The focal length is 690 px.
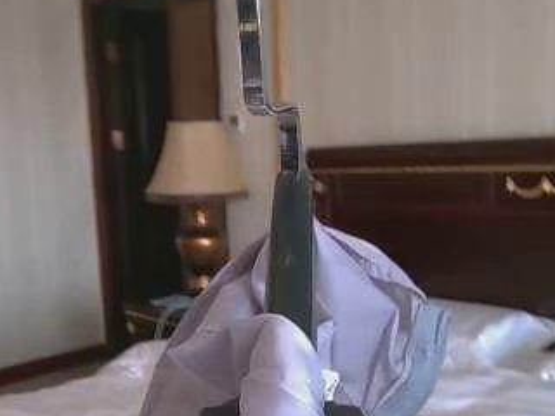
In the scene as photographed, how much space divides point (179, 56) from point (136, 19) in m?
0.817

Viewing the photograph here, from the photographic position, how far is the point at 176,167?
2800 mm

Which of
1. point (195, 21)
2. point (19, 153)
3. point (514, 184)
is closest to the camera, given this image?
point (514, 184)

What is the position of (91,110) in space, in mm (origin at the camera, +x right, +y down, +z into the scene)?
(-1080, -563, 3945)

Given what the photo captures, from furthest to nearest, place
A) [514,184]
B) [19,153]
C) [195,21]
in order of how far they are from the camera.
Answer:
[19,153] → [195,21] → [514,184]

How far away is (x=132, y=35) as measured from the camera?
3.943m

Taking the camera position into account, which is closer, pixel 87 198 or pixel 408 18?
pixel 408 18

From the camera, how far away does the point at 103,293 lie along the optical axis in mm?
4032

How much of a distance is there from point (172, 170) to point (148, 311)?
58.3 cm

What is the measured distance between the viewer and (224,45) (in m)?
3.073

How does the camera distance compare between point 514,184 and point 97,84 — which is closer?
point 514,184

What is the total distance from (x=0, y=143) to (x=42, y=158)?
249 mm

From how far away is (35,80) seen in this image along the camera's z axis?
12.325ft

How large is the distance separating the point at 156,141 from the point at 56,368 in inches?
56.80

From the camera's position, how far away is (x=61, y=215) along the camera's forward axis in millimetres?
3877

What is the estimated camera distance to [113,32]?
3905 millimetres

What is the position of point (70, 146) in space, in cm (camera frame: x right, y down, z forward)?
(-119.4, -35.2, 390.5)

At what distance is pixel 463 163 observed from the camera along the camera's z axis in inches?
87.71

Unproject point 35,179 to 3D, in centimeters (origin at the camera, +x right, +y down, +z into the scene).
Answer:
(-135.2, -15.9, 376.4)

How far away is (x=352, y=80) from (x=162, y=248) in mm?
1808

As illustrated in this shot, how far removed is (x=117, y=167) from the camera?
395.5cm

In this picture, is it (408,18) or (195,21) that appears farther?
(195,21)

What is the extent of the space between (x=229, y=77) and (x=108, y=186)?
1.244 metres
